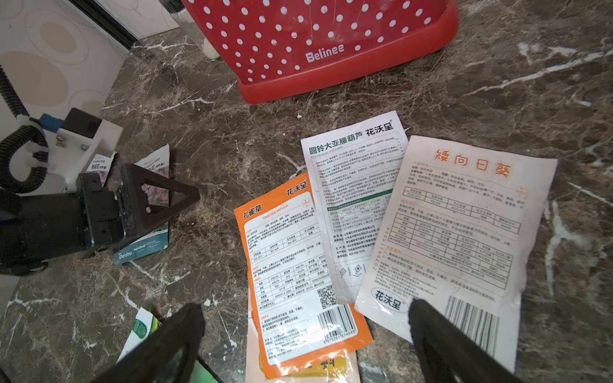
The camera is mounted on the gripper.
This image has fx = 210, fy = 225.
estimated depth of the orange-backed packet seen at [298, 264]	0.22 meters
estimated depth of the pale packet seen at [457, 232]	0.18 meters
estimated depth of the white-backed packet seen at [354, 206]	0.22 meters
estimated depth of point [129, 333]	0.29 meters
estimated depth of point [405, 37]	0.22 meters
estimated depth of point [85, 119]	0.23 meters
